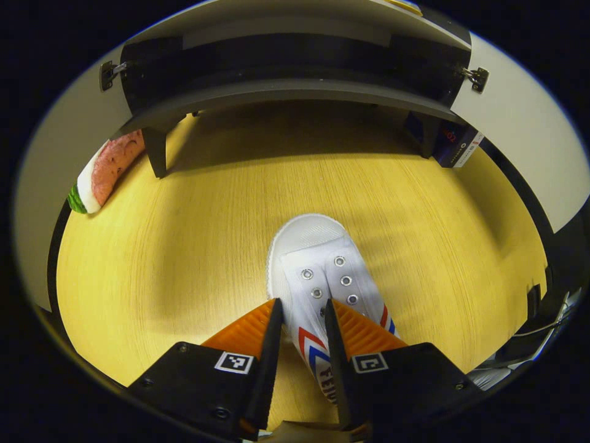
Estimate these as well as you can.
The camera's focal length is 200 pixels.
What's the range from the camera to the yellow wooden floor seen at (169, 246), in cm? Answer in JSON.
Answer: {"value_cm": 22.0}
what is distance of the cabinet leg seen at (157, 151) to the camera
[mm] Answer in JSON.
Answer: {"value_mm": 240}
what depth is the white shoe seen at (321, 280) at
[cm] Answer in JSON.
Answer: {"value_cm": 14.5}
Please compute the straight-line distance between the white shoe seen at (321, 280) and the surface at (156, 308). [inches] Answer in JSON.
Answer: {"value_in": 8.2}
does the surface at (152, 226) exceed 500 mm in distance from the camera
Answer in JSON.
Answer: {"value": false}
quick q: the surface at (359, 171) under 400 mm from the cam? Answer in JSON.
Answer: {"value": true}
